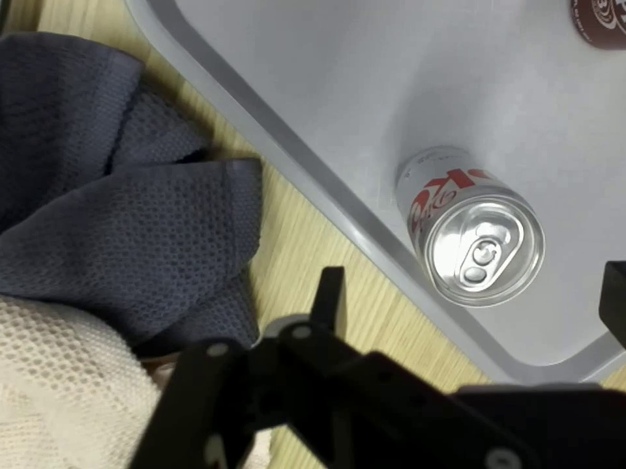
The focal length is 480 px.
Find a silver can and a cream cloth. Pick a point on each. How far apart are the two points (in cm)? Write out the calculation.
Silver can: at (468, 222), depth ≈ 20.3 cm
Cream cloth: at (34, 371), depth ≈ 24.8 cm
Offset in the image plane ≈ 23.2 cm
Depth offset = 24.8 - 20.3 = 4.5 cm
Straight-line distance = √(offset in the image plane² + depth offset²) = √(23.2² + 4.5²) = 23.6 cm
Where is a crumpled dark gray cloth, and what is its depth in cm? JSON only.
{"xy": [158, 228], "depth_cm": 26.9}
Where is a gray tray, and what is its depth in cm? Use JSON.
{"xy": [615, 143], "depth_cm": 30.4}
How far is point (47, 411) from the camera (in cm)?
26.2
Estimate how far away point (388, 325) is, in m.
0.343
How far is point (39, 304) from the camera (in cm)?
26.6
